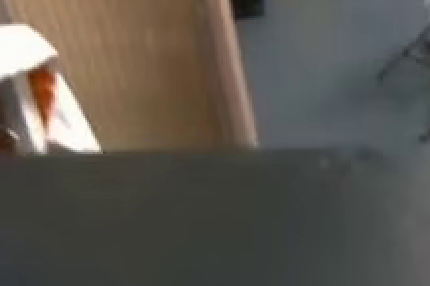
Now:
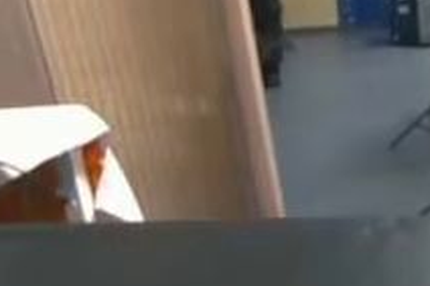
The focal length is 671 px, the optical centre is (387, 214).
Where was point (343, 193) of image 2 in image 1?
[327, 127]
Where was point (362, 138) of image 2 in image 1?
[347, 70]
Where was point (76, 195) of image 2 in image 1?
[23, 126]
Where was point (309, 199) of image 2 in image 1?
[286, 132]
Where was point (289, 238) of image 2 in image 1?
[229, 172]
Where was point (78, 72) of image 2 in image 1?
out of view
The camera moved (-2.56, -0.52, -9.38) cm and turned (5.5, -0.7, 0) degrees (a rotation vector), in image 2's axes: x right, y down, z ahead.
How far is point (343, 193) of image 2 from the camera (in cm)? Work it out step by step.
Match in image 1: (327, 127)
Lens distortion: small
With the camera's turn undone = (327, 127) rotated by (-5.5, 0.7, 0) degrees = (336, 192)
Shift in x = 336 - 343 = -7 px, too small to triangulate
Depth ≈ 304.0 cm
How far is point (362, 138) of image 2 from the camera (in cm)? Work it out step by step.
Match in image 1: (347, 70)
Lens distortion: small
With the camera's turn undone = (347, 70) rotated by (-5.5, 0.7, 0) degrees = (356, 136)
Shift in x = 356 - 362 = -6 px, too small to triangulate
Depth ≈ 379.0 cm
